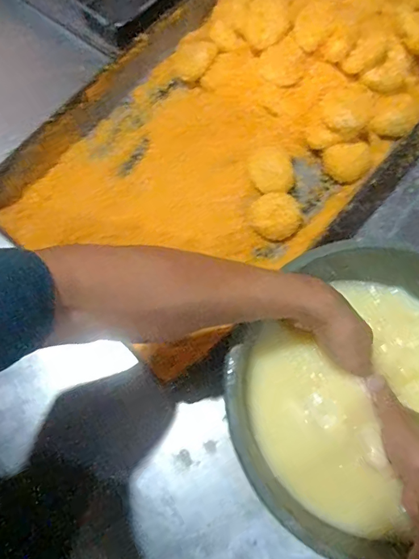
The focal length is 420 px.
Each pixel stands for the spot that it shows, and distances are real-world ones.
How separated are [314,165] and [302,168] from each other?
0.055 ft

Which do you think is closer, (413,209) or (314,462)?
(314,462)

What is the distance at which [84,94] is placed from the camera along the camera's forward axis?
1.895 ft

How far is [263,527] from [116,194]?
1.459 feet

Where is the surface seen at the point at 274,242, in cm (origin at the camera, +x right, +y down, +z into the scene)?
(8.5, -4.8, 55.2)

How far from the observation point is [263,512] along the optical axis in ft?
1.52

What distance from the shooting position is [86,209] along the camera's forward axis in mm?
574

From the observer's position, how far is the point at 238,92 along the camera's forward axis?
23.45 inches

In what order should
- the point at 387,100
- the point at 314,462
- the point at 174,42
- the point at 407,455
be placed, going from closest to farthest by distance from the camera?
the point at 407,455
the point at 314,462
the point at 387,100
the point at 174,42

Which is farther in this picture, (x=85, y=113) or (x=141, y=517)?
(x=85, y=113)

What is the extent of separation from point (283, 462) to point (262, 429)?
3.7 cm

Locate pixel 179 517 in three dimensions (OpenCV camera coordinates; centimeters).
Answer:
(-3.4, 26.5, 47.1)

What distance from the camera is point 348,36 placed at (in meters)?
0.53

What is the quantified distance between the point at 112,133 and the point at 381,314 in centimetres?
44.0

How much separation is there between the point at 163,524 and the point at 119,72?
58.2 centimetres

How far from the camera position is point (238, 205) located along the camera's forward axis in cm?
56.8

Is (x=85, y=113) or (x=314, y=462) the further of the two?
(x=85, y=113)

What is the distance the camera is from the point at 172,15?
61.2cm

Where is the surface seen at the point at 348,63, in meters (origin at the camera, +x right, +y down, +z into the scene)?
(0.181, -0.281, 0.552)

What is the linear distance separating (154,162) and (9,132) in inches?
11.34

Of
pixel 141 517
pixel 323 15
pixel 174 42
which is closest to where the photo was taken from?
pixel 141 517

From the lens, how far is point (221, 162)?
601mm

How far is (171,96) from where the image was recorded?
62.9 cm
